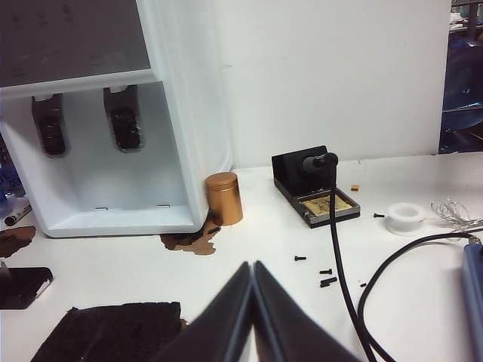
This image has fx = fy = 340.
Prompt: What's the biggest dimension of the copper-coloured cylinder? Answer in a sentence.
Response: End to end, the copper-coloured cylinder spans about 7.5 centimetres.

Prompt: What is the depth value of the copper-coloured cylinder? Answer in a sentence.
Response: Relative to the camera, the copper-coloured cylinder sits at a depth of 46.2 centimetres.

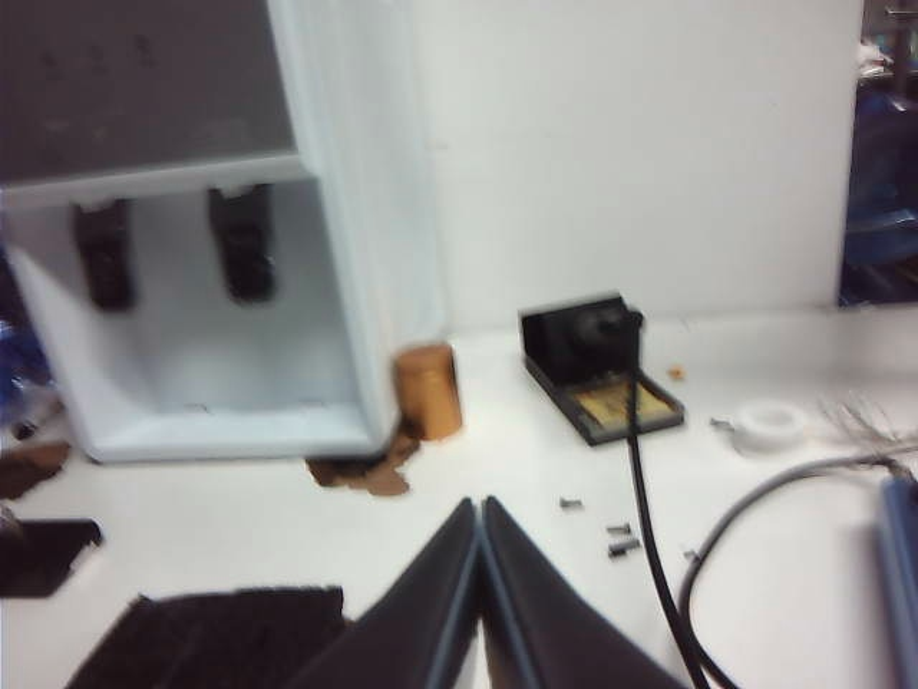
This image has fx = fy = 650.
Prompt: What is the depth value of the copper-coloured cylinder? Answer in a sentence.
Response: Relative to the camera, the copper-coloured cylinder sits at a depth of 46.7 centimetres.

